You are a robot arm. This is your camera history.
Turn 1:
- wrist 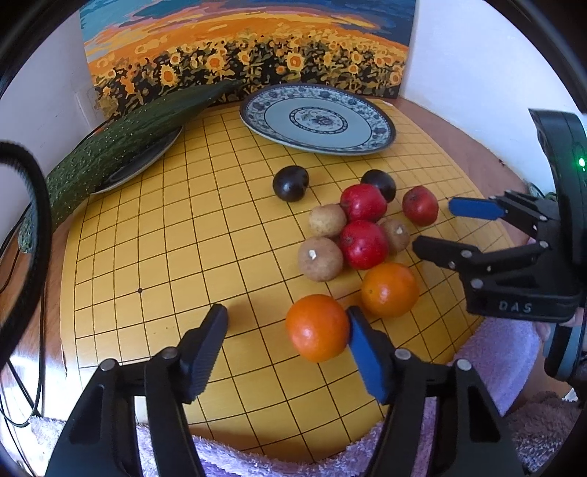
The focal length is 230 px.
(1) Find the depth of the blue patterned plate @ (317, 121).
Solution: 222 mm, roughly.
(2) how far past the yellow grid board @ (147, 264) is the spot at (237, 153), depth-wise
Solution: The spot at (237, 153) is 58 mm farther back.
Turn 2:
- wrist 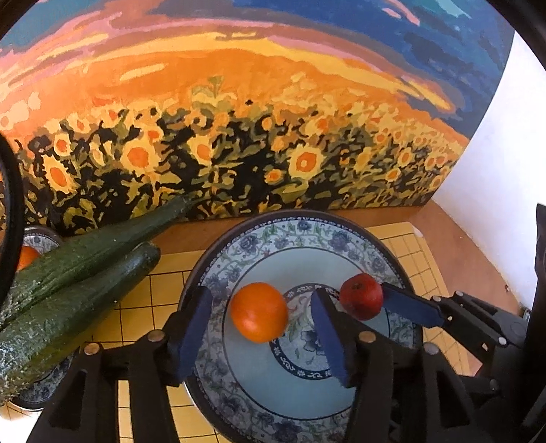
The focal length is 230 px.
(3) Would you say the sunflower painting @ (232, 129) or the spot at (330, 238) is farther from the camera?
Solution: I think the spot at (330, 238).
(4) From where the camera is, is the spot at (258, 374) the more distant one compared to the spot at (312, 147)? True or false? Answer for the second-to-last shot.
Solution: False
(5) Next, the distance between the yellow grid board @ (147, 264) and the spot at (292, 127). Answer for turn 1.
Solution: They're about 190 mm apart.
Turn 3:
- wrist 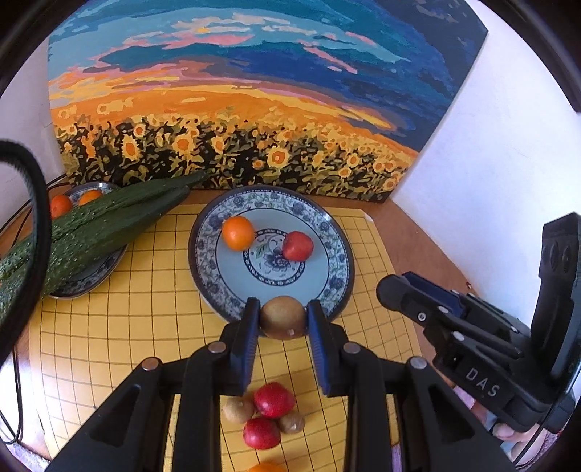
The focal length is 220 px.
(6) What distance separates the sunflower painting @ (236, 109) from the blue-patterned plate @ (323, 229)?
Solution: 170 mm or so.
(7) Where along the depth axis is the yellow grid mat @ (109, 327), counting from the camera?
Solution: I'd estimate 149 mm.
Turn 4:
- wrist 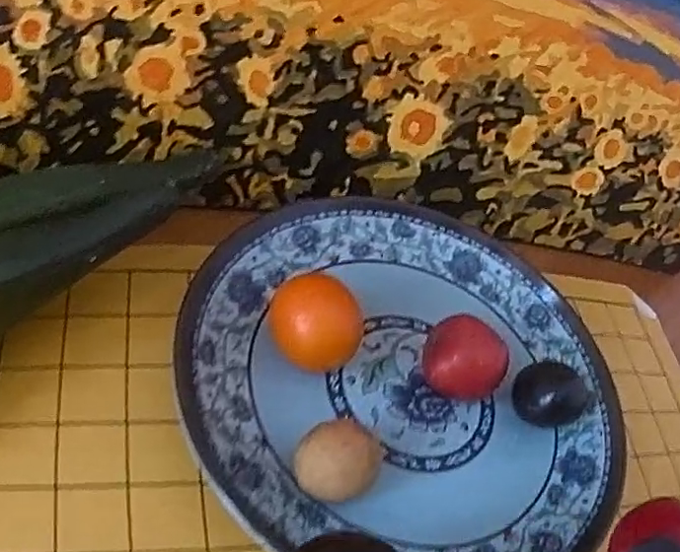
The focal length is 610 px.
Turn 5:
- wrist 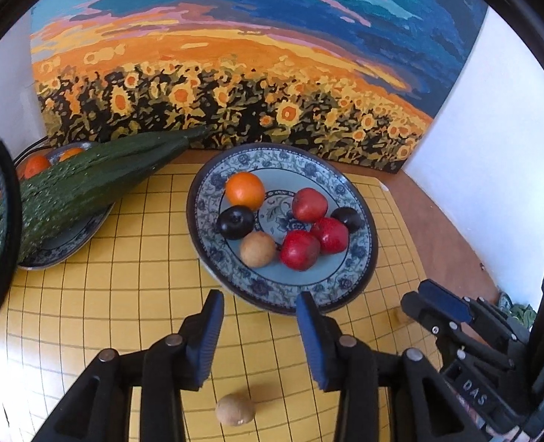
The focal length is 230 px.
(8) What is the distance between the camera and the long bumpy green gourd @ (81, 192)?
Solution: About 117 mm.
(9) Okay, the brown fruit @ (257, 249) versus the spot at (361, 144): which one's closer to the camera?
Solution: The brown fruit @ (257, 249) is nearer the lens.
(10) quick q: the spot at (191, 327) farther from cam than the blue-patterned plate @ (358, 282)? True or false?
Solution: False
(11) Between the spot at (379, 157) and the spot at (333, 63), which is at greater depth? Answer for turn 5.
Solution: Probably the spot at (379, 157).
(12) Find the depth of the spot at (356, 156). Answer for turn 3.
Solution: The camera is 269 mm from the spot at (356, 156).
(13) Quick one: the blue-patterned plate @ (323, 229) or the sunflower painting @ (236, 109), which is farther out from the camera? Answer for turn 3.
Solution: The more distant is the blue-patterned plate.
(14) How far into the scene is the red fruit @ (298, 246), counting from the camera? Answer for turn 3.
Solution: Looks like 219 mm.
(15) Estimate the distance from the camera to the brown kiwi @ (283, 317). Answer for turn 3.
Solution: Roughly 108 mm from the viewpoint.
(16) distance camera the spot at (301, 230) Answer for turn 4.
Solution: 249 mm, roughly.
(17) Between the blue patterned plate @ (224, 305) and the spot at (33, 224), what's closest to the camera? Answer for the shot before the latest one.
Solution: The spot at (33, 224) sits closer.
